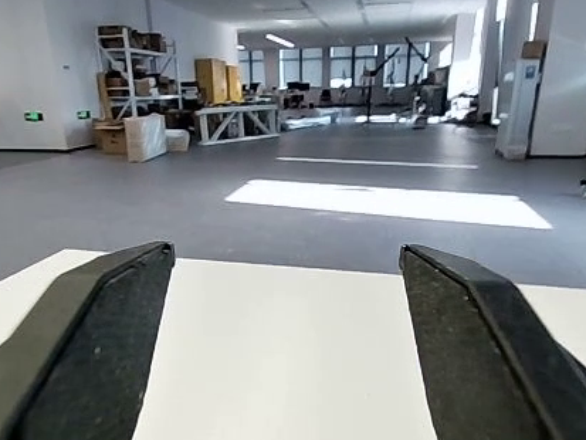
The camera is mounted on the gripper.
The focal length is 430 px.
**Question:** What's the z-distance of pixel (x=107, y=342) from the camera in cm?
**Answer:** Roughly 7.0 cm from the viewpoint.

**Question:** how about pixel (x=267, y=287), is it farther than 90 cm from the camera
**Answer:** no

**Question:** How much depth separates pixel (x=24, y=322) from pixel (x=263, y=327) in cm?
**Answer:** Something like 34.7 cm.

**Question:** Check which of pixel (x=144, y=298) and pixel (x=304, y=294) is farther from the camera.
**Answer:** Pixel (x=304, y=294), it's more distant.

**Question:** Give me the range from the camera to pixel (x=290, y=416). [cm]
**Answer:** I'd say 30.0 cm.

